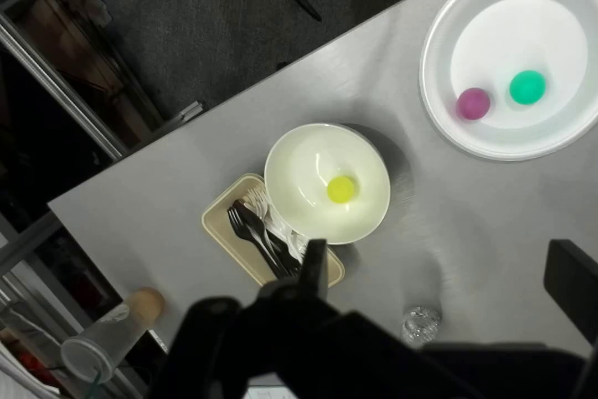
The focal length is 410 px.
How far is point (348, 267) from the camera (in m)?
0.685
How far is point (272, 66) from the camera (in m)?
1.403
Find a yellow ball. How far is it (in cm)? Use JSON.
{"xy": [340, 186], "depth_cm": 58.3}
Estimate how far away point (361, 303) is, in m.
0.711
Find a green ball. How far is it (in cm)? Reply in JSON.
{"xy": [527, 86], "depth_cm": 47.2}
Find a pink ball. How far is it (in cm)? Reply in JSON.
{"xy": [473, 100], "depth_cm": 49.4}
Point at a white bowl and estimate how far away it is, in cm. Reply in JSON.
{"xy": [321, 151], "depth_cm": 58.6}
